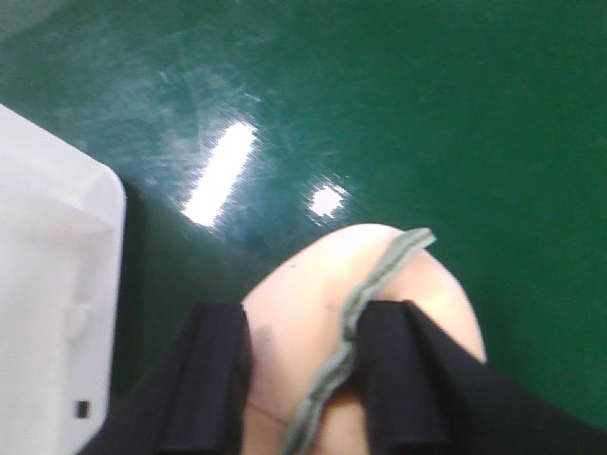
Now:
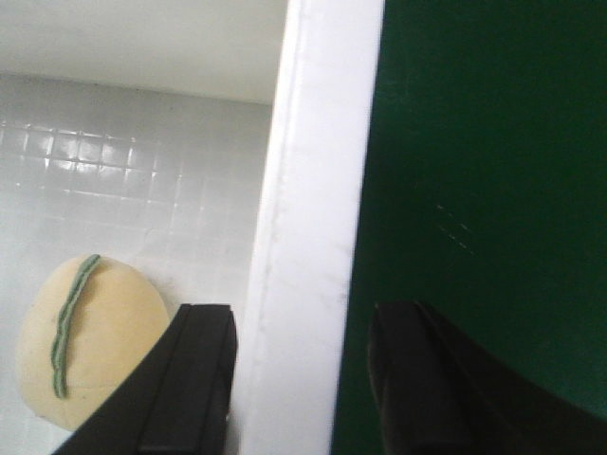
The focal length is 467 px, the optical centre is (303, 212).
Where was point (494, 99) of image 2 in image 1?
[362, 98]
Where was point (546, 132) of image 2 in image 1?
[454, 126]
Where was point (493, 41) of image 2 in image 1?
[348, 22]
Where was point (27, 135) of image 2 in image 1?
out of view
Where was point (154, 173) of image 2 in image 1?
out of view
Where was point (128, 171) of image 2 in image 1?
out of view
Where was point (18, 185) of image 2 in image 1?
out of view
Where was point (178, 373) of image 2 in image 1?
on the gripper
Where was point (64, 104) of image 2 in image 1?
out of view
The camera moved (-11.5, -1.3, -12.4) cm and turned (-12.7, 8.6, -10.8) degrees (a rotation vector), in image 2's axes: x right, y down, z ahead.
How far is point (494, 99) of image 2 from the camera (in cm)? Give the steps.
Same point in image 1: (362, 98)
Lens distortion: small
With the camera's turn undone = (362, 98) rotated by (12.7, -8.6, 10.8) degrees = (326, -10)
Disparity in x = 326 - 494 = -168 px
Pixels from centre = 326 - 303 = 23 px
Depth = (focal length * move right - pixels from centre * move ahead) / disparity = (467 * (-11.5) - 23 * (-12.4)) / (-168) = (-5370.5 - (-285.2)) / (-168) = -5085.3 / (-168) = 30.3 cm
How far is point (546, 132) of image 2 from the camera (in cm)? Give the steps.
Same point in image 1: (454, 126)
Lens distortion: small
With the camera's turn undone = (454, 126) rotated by (12.7, -8.6, 10.8) degrees = (410, 44)
Disparity in x = 410 - 546 = -136 px
Pixels from centre = 410 - 303 = 107 px
Depth = (focal length * move right - pixels from centre * move ahead) / disparity = (467 * (-11.5) - 107 * (-12.4)) / (-136) = (-5370.5 - (-1326.8)) / (-136) = -4043.7 / (-136) = 29.7 cm
